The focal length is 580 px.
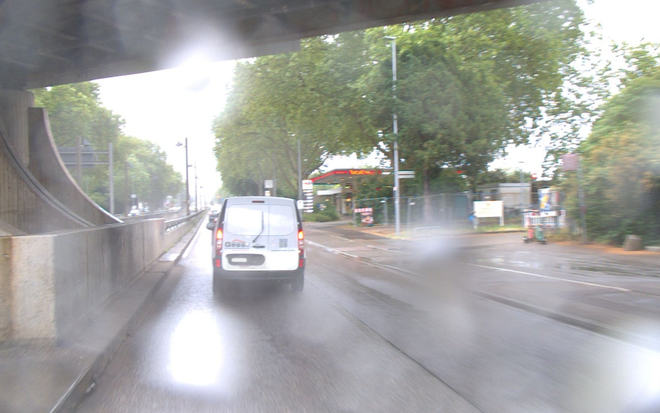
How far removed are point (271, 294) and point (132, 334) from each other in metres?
3.83

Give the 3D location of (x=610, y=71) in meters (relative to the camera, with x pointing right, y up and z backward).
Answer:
(19.81, 9.06, -41.07)

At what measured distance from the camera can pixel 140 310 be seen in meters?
8.49

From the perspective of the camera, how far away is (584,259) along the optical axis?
15.6 m

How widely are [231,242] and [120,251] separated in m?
1.85

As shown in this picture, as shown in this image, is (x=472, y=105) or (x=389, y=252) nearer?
(x=389, y=252)

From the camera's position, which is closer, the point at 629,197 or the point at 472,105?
the point at 629,197

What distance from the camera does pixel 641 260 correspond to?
1471 cm

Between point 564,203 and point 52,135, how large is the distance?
17.2 m

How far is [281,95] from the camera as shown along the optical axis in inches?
1607

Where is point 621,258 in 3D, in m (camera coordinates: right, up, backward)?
(7.73, -1.31, -15.42)

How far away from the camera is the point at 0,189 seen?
12139mm

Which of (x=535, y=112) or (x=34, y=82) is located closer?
(x=34, y=82)

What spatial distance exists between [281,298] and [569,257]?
9700 mm

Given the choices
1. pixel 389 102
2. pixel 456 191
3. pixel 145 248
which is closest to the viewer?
pixel 145 248

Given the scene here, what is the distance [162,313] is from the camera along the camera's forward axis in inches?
351

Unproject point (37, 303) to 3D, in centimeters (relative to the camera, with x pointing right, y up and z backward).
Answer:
(-294, -93, -587)

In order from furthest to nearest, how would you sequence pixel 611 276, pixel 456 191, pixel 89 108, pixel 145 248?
pixel 89 108 > pixel 456 191 > pixel 145 248 > pixel 611 276

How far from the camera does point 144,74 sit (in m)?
16.9

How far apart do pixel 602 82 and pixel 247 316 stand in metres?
38.7

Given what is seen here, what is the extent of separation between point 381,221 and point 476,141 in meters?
14.0

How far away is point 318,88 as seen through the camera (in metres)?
42.0

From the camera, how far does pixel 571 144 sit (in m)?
40.8
